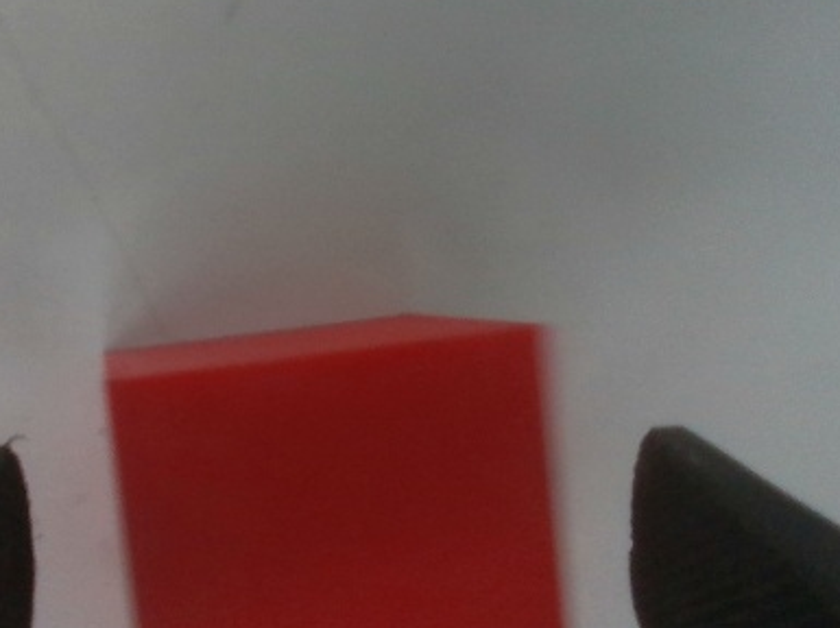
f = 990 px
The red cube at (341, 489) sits 0.4 cm from the gripper's fingertips.
